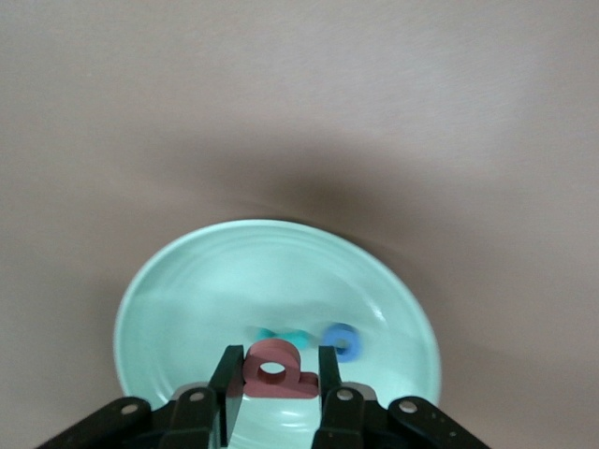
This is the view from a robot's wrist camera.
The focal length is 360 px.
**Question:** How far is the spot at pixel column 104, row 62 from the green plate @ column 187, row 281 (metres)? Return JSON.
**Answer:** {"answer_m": 0.138}

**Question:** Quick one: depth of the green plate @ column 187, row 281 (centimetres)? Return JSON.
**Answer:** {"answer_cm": 23.1}

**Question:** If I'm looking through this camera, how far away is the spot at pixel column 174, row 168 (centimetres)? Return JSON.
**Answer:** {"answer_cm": 22.0}

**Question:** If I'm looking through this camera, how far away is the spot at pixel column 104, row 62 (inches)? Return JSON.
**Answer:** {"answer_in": 8.1}

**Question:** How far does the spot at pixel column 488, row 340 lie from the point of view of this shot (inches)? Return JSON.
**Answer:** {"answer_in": 9.0}

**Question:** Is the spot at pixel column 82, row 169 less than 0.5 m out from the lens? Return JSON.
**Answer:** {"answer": true}

